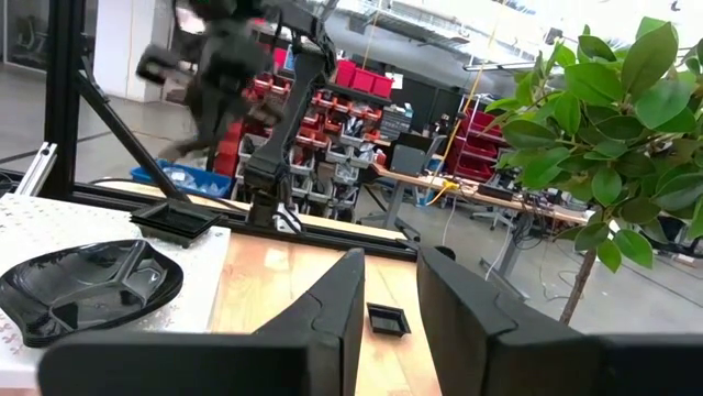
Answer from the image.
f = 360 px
> How far back from the surface at <290, 188> is the surface at <495, 244> along the optical axis?
A) 1573 millimetres
B) 3272 millimetres
C) 364 millimetres
D) 756 millimetres
B) 3272 millimetres
> farther from camera: the surface at <59, 23> or the surface at <623, 299>?
A) the surface at <59, 23>
B) the surface at <623, 299>
B) the surface at <623, 299>
> Can you tell me whether the surface at <17, 343> or the surface at <644, 325> is closer to the camera?
A) the surface at <644, 325>
B) the surface at <17, 343>
B) the surface at <17, 343>
> what is distance of the surface at <123, 219> to the camera
A) 167 millimetres
B) 243 millimetres
C) 355 millimetres
D) 115 millimetres
C) 355 millimetres
> How far would I have to move to get from the surface at <623, 299> to the surface at <495, 244> in a straight line?
A) 701 millimetres
B) 1282 millimetres
C) 2346 millimetres
D) 383 millimetres
B) 1282 millimetres
> Work out how far the surface at <17, 343> is from the surface at <644, 325>.
A) 4066 millimetres
B) 8083 millimetres
A) 4066 millimetres
